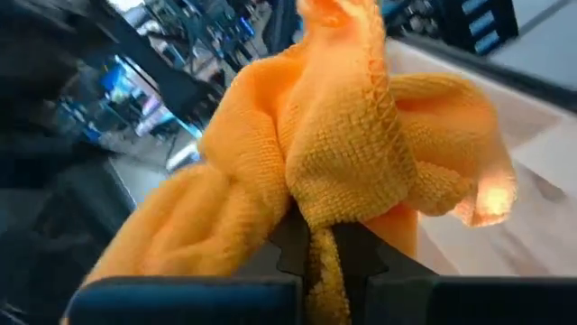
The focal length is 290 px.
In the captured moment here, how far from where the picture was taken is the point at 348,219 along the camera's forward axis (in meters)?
0.086

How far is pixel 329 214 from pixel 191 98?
0.540 m

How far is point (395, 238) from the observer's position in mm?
98

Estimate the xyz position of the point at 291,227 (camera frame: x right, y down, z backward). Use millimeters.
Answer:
(0, 17, -82)

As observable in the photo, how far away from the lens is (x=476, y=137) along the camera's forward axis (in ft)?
0.316

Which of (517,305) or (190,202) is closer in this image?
(517,305)

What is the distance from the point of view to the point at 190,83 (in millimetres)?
560

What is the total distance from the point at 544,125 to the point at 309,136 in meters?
0.253

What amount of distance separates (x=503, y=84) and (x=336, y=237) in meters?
0.313

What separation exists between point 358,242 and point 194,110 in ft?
1.823

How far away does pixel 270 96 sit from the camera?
112mm

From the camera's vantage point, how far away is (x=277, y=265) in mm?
61

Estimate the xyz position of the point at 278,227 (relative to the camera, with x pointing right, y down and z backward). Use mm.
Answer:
(-3, 18, -81)

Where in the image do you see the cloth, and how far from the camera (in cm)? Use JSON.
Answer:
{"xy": [343, 153], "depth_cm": 8.6}

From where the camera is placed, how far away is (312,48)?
0.351ft

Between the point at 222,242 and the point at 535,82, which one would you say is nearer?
the point at 222,242

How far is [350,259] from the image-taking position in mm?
67

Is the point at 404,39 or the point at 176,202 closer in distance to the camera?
the point at 176,202
